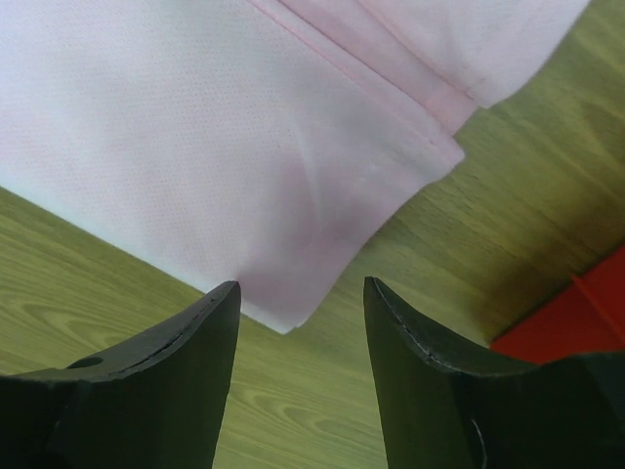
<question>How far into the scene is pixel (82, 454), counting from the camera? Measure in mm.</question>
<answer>56</answer>
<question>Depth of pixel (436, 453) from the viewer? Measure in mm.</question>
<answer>68</answer>
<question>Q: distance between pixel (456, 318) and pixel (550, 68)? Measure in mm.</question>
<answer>111</answer>
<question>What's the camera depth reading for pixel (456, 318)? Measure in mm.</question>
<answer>183</answer>
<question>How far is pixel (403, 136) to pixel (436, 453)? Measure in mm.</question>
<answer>96</answer>
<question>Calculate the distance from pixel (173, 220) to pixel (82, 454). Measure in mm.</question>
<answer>107</answer>
